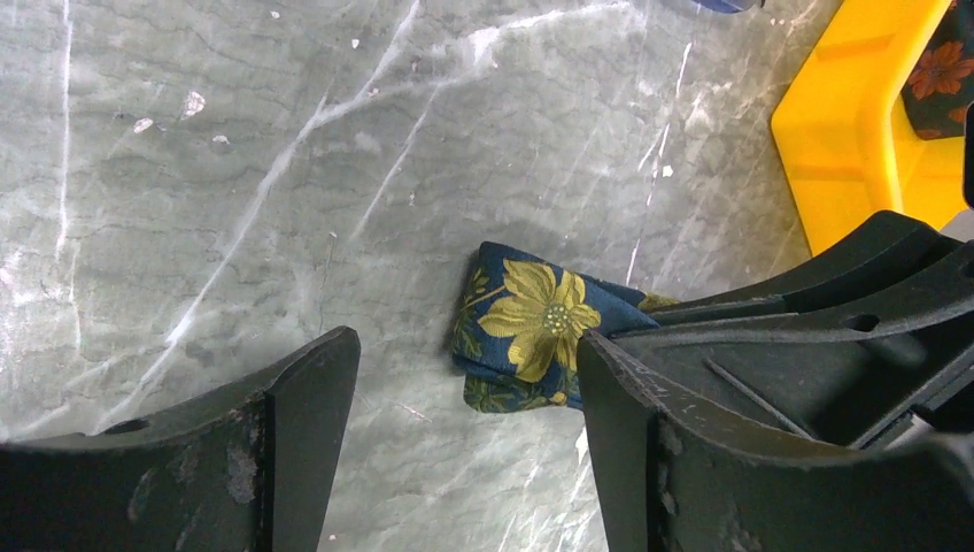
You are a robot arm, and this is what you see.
**Would the hand remain short of the yellow tray near (x=864, y=169) following a 10 inches forward move along its axis? Answer yes or no.**
no

**Relative to the TCP, is the yellow tray near (x=864, y=169) off to the right? Answer yes or no.**
yes

